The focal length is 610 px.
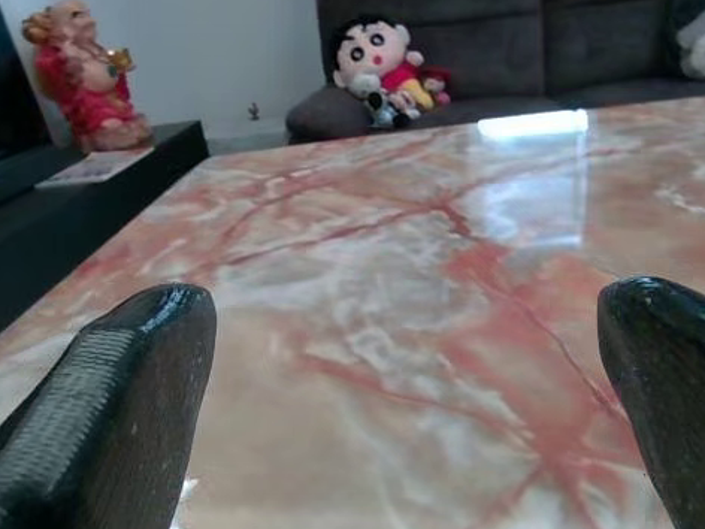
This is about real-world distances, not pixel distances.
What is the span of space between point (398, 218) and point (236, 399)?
0.836 feet

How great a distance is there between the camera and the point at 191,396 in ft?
0.306

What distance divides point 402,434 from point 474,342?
3.23 inches

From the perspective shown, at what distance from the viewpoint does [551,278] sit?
0.398 metres

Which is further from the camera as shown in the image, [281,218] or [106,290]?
[281,218]

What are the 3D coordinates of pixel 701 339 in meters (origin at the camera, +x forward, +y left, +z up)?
(0.074, -0.043, -0.009)

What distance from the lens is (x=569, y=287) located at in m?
0.385

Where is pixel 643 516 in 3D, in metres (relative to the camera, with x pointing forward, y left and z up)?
(0.228, -0.110, -0.096)

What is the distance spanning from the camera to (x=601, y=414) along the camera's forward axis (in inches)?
11.00

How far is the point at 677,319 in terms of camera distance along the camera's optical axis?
0.265 feet

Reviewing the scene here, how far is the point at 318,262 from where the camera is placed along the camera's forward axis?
1.582ft

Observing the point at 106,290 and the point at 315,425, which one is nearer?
the point at 315,425

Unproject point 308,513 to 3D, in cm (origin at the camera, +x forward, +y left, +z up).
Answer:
(25.6, 1.8, -10.4)

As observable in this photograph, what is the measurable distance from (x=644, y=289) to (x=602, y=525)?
0.173m

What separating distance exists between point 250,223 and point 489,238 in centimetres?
23.7

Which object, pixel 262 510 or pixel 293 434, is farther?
pixel 293 434

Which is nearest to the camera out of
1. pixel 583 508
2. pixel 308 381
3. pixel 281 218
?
pixel 583 508

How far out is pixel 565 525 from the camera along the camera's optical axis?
0.755 ft

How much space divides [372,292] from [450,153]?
32.8cm

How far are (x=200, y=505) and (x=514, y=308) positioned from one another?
21.2cm

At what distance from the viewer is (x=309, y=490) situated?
0.267 m

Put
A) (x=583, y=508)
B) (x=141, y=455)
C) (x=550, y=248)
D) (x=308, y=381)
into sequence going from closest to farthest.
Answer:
(x=141, y=455) → (x=583, y=508) → (x=308, y=381) → (x=550, y=248)

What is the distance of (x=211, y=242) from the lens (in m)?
0.559
